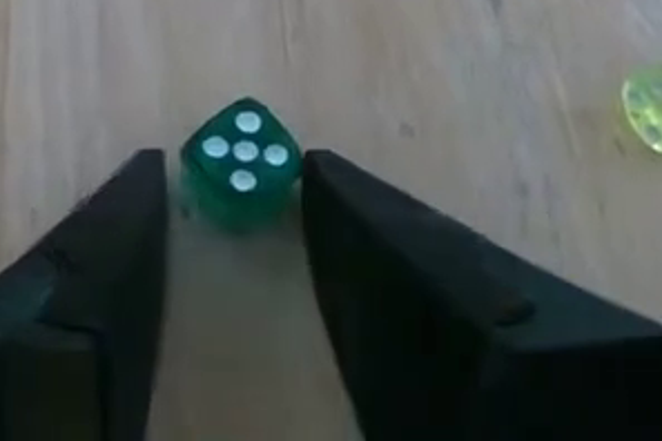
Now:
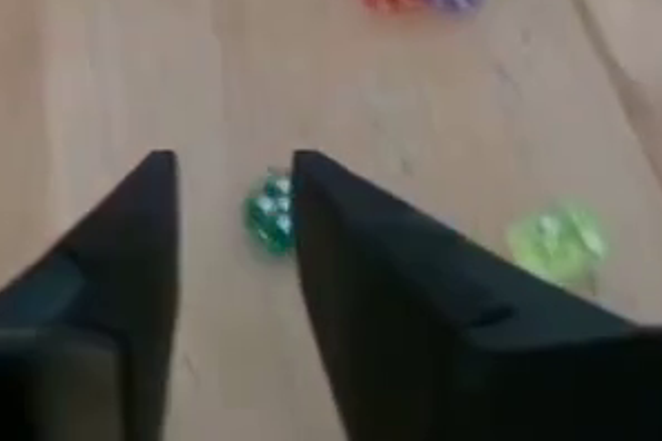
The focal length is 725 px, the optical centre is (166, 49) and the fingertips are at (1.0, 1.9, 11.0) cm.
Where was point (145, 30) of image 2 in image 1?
out of view
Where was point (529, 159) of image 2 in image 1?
[650, 0]
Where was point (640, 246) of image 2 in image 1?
out of view
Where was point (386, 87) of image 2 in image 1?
out of view
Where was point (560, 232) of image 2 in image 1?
out of view
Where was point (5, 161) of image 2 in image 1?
out of view
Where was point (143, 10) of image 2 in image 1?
out of view
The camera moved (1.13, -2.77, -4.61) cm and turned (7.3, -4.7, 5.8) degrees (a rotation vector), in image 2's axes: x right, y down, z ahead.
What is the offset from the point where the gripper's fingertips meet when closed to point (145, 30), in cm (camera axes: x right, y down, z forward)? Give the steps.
Same point in image 1: out of view, so can't triangulate
Estimated depth ≈ 19.1 cm
Right of the camera = (x - centre x) × depth / focal length = (145 - 166) × 19.1 / 725 = -0.6 cm
Down from the camera = (y - centre y) × depth / focal length = (30 - 49) × 19.1 / 725 = -0.5 cm
From the fingertips = (right, down, depth) - fingertips = (-0.6, -0.5, 19.1) - (1.0, 1.9, 11.0) = (-1.6, -2.4, 8.1) cm
Between the fingers? no
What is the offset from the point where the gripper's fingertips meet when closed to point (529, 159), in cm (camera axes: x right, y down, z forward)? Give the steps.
Same point in image 1: (650, 0)
Lens distortion: small
With the camera's turn undone = (650, 0) rotated by (-7.3, 4.7, -5.8) degrees = (735, 38)
Parallax in x = 735 - 529 = 206 px
Pixels from centre = 735 - 166 = 569 px
Depth = (focal length × move right - pixels from centre × move ahead) / parallax = (725 × 1.13 - 569 × (-4.61)) / 206 = (819.25 - (-2623.09)) / 206 = 3442.34 / 206 = 16.7 cm
Right of the camera = (x - centre x) × depth / focal length = (529 - 166) × 16.7 / 725 = 8.4 cm
Down from the camera = (y - centre y) × depth / focal length = (159 - 49) × 16.7 / 725 = 2.5 cm
From the fingertips = (right, down, depth) - fingertips = (8.4, 2.5, 16.7) - (1.0, 1.9, 11.0) = (7.4, 0.6, 5.7) cm
Between the fingers? no
